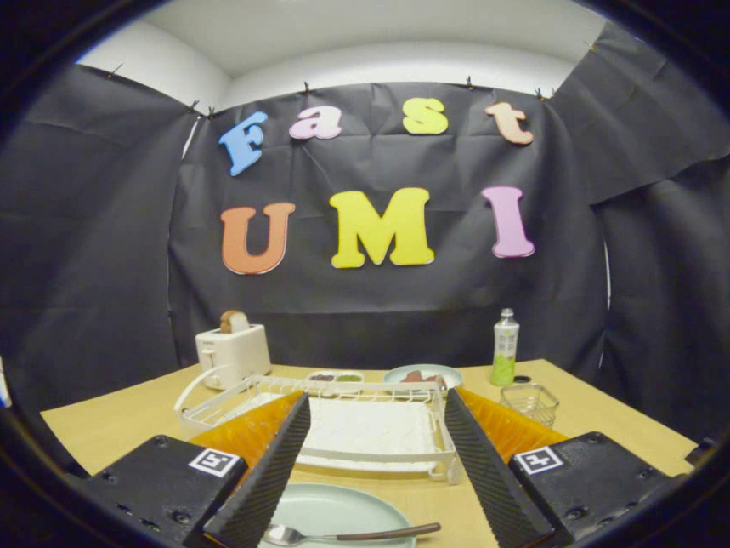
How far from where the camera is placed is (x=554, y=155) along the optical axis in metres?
0.85

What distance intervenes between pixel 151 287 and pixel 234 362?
61.8 cm

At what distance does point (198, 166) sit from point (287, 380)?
1089 millimetres

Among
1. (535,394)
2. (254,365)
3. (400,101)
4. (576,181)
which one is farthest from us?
(400,101)

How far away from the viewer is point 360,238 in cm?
92.8

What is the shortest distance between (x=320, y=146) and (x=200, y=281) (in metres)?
0.75

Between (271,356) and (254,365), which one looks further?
(271,356)

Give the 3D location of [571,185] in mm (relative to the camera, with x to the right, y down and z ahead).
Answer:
(839, -432, 828)

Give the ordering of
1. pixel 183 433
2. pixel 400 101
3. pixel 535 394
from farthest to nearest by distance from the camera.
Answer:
pixel 400 101 > pixel 535 394 > pixel 183 433

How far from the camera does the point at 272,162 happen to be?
0.96 metres

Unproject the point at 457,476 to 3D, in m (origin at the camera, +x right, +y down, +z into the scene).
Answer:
(0.106, 0.273, 0.219)

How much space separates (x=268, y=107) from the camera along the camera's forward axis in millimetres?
979

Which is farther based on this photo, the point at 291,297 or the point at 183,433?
the point at 291,297

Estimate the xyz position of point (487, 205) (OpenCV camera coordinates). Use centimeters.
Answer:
(43.6, -28.8, 89.0)

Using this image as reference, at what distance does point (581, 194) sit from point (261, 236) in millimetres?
1288

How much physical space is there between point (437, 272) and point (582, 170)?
87.1 centimetres

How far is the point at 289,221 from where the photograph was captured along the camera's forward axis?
942 mm

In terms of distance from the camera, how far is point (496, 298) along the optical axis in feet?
2.81

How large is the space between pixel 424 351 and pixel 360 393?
1.218 ft

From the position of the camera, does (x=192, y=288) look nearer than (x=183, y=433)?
No

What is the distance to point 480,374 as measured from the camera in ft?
2.10

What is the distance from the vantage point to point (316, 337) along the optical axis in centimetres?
90.6

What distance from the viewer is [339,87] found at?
97.4 cm
